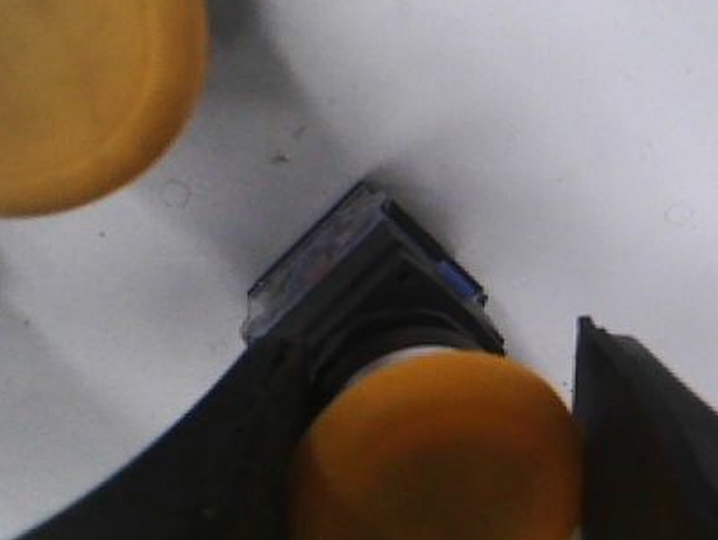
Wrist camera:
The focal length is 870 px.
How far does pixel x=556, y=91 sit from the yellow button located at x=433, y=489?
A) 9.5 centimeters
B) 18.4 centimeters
A
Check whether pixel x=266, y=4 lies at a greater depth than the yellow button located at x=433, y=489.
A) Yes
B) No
A
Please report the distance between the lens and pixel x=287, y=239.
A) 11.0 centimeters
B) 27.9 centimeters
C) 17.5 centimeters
C
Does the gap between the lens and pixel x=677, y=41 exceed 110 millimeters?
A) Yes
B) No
A
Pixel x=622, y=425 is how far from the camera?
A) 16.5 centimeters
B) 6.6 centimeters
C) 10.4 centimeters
C
